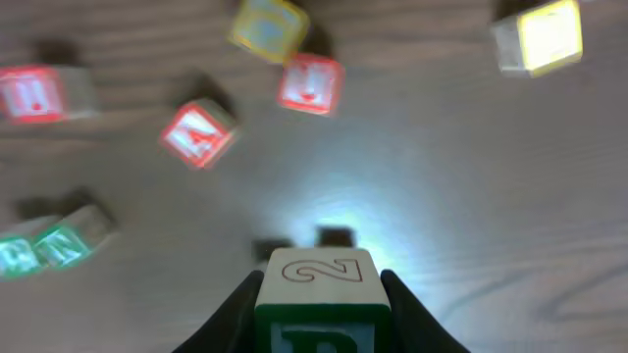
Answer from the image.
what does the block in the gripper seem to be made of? it looks like it's made of wood, with painted faces.
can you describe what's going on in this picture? a dark gripper is holding a block with a 2 on top and a green front, seen from above. several small blocks with red, yellow and green faces are scattered around on a dark tabletop. most of the background is blurry.
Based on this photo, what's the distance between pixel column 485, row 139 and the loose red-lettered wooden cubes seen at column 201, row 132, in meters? Approximately 0.187 m.
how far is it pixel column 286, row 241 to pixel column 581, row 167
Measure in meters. Roughly 0.221 m in a straight line.
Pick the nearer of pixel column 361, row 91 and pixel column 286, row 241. Pixel column 361, row 91 is closer to the camera.
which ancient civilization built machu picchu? the inca
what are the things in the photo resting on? a dark, shiny tabletop
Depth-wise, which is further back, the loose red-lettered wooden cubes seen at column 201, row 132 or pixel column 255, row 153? Pixel column 255, row 153 is the more distant one.
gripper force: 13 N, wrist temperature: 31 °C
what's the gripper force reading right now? 13 N
